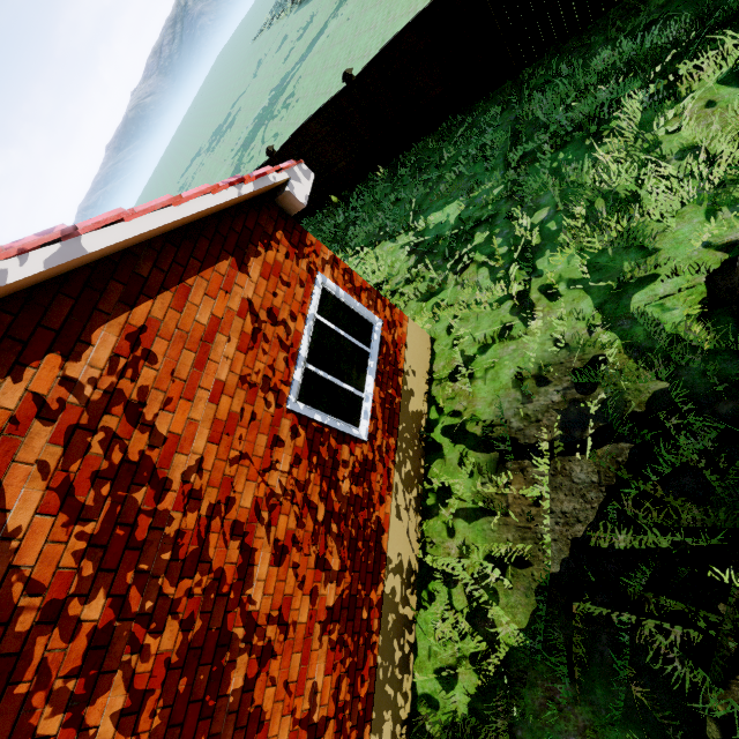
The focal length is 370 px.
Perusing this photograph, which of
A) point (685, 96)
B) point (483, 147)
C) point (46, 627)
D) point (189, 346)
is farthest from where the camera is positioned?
point (483, 147)

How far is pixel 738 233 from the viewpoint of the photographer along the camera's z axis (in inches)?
180

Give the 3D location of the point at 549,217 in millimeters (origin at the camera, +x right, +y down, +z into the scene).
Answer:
(3174, -2684, 6531)

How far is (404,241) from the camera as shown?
906cm

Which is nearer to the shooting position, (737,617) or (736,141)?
(737,617)

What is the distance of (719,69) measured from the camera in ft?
18.2

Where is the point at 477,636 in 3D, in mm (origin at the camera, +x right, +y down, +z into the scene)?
(1346, 3332, 4605)

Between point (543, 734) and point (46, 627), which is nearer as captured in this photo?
point (46, 627)

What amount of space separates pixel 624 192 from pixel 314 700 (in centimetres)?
793

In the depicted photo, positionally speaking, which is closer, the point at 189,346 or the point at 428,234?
the point at 189,346

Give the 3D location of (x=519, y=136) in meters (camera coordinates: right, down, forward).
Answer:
(3.20, -4.98, 7.91)

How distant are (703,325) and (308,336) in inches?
184

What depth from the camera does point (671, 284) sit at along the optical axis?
4.81 meters

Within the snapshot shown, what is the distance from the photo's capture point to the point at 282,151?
1131cm

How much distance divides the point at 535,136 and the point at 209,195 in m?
6.58

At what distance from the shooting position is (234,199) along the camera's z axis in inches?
157

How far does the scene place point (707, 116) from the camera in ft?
17.8

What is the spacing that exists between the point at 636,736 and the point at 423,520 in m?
3.04

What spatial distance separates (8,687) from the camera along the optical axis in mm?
2275

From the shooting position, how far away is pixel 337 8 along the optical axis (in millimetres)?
26062

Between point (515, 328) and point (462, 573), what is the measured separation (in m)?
3.68

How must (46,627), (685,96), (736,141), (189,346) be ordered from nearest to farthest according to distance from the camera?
(46,627) < (189,346) < (736,141) < (685,96)

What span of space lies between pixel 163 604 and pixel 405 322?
16.7 feet
